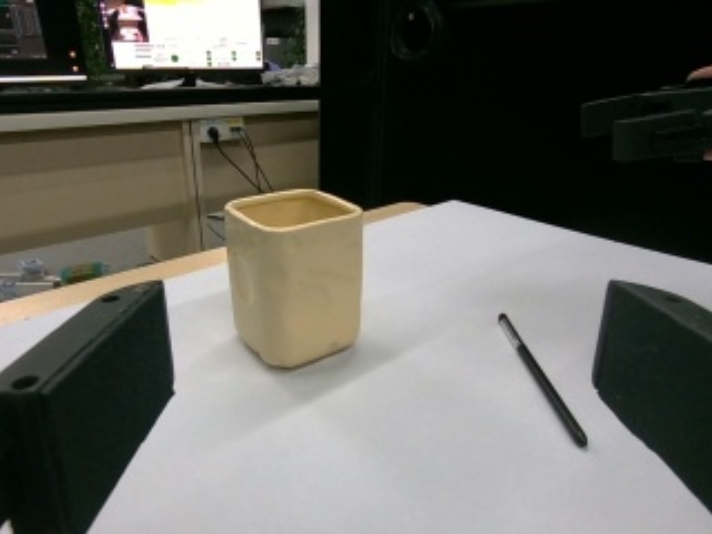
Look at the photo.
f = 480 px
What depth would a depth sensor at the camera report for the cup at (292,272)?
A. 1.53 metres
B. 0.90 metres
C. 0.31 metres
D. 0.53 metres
C. 0.31 metres
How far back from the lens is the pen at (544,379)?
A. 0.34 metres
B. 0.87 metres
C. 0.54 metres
A. 0.34 metres
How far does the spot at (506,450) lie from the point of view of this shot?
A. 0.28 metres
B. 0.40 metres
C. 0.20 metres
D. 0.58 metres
A. 0.28 metres
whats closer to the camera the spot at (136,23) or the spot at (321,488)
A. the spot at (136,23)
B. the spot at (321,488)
B. the spot at (321,488)
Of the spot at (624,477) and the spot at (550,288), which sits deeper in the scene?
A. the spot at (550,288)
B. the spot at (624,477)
A. the spot at (550,288)
